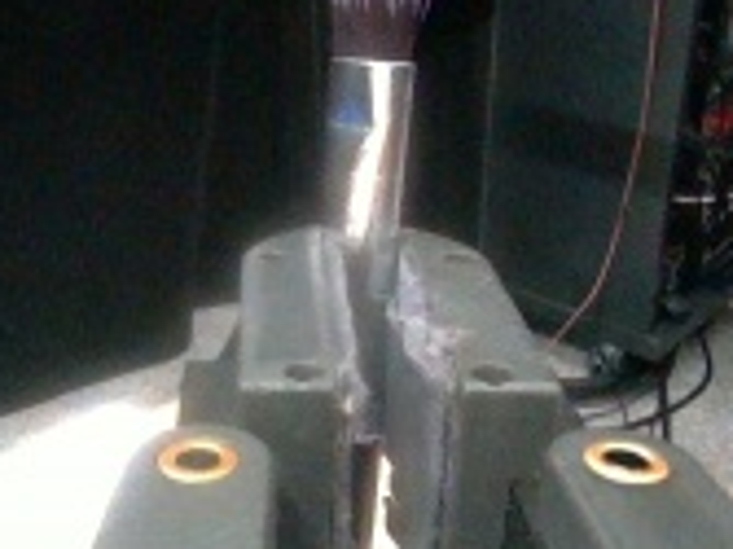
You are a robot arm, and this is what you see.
Query: Any idea how far the brush at (375, 76) is from pixel (621, 41)? Round it. Use a full sentence.
Result: The straight-line distance between the brush at (375, 76) and pixel (621, 41) is 1.4 m.
Query: For this photo, is the brush at (375, 76) or pixel (621, 41) closer to the camera? Use a full sentence.
Result: In this photo, of the brush at (375, 76) and pixel (621, 41), the one closer to the camera is the brush at (375, 76).
Query: Give me the difference in range between pixel (656, 169) and pixel (6, 274), the first being farther. Round it. Use a full sentence.
Result: Subtracting the depth of pixel (6, 274) from that of pixel (656, 169) gives 0.2 m.
Query: what depth is pixel (528, 50) at
Round it. Tell me briefly.
Result: Measured from the camera, pixel (528, 50) is 1.5 m away.
Query: Find the depth of pixel (515, 81). Round it. Tell me briefly.
Result: The distance from the camera to pixel (515, 81) is 1.5 m.
